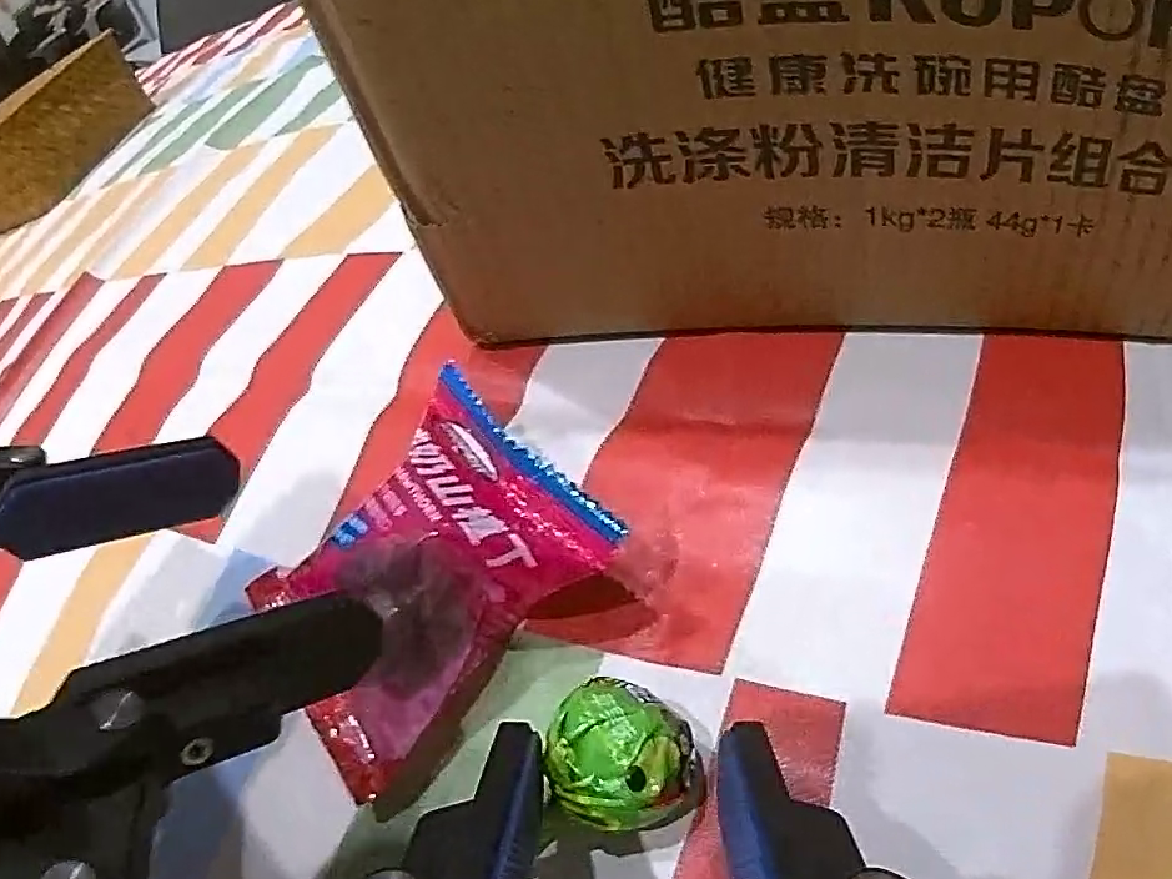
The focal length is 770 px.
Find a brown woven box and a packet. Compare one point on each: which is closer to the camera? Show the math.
Brown woven box: pixel (39, 142), depth ≈ 41.1 cm
Packet: pixel (476, 531), depth ≈ 13.3 cm
Comparison: 13.3 < 41.1
Closer to the camera: packet
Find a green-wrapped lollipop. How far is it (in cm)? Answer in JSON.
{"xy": [620, 762], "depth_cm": 11.1}
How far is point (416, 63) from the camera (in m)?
0.124
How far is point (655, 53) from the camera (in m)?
0.119
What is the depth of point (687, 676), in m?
0.143
